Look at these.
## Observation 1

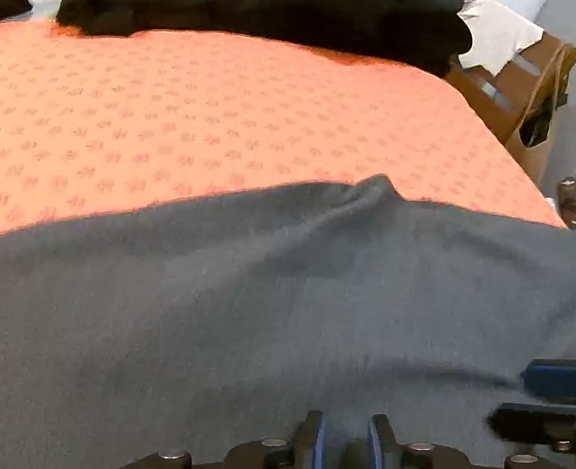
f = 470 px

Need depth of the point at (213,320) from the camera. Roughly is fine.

~7 in

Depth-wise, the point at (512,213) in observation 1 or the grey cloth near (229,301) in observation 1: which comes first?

the grey cloth near (229,301) in observation 1

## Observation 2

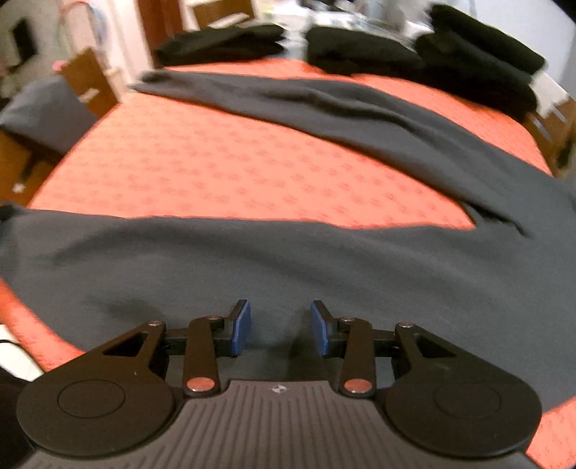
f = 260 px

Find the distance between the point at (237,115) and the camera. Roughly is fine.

~13 in

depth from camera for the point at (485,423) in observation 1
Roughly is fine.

~7 in

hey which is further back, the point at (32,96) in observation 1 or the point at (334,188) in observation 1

the point at (32,96) in observation 1

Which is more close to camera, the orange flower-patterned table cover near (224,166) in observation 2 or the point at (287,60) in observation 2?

the orange flower-patterned table cover near (224,166) in observation 2

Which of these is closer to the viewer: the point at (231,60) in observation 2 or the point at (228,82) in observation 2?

the point at (228,82) in observation 2

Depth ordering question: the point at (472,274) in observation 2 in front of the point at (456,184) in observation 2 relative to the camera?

yep

